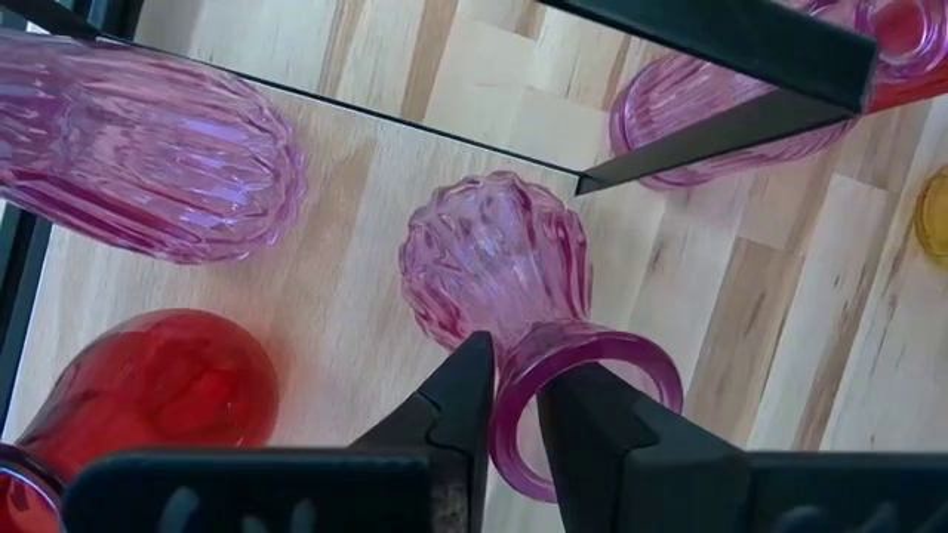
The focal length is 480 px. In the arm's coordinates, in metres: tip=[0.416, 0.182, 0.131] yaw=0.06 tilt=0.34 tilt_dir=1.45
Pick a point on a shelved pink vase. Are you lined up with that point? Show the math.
Shelved pink vase: at (153, 157)
Where the gripper would land: (481, 302)
Gap right in the image ≈ -0.092 m
Gap up in the image ≈ 0.048 m
Image right, in the arm's axes = (cos(yaw), sin(yaw)) = (cos(0.06), sin(0.06)) = (0.998, 0.060)
Image up, in the arm's axes = (-sin(yaw), cos(yaw)) = (-0.060, 0.998)
Move = gap right * image right + gap up * image up = -0.092 * (0.998, 0.060) + 0.048 * (-0.060, 0.998) = (-0.095, 0.042) m
Goal = tip + move = (0.416, 0.182) + (-0.095, 0.042) = (0.321, 0.224) m
Length of the move = sqrt((-0.095)^2 + 0.042^2) = 0.104 m
Lined up (within 0.02 m)? 0.104 >= 0.02, so no
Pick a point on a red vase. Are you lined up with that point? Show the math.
Red vase: at (169, 384)
Where the gripper would land: (481, 302)
Gap right in the image ≈ -0.100 m
Gap up in the image ≈ -0.015 m
Image right, in the arm's axes = (cos(yaw), sin(yaw)) = (cos(0.06), sin(0.06)) = (0.998, 0.060)
Image up, in the arm's axes = (-sin(yaw), cos(yaw)) = (-0.060, 0.998)
Move = gap right * image right + gap up * image up = -0.100 * (0.998, 0.060) + (-0.015) * (-0.060, 0.998) = (-0.099, -0.021) m
Goal = tip + move = (0.416, 0.182) + (-0.099, -0.021) = (0.317, 0.161) m
Length of the move = sqrt((-0.099)^2 + (-0.021)^2) = 0.101 m
Lined up (within 0.02 m)? 0.101 >= 0.02, so no
